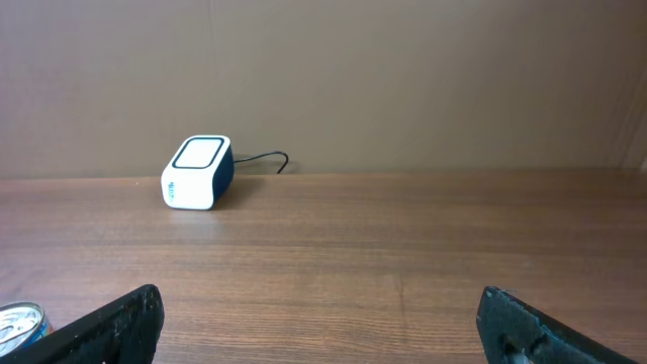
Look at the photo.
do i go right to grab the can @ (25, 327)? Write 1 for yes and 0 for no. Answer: 0
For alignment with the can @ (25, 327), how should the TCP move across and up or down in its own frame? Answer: 26.3 centimeters left; 16.7 centimeters down
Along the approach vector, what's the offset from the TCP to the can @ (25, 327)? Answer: 13.6 centimeters
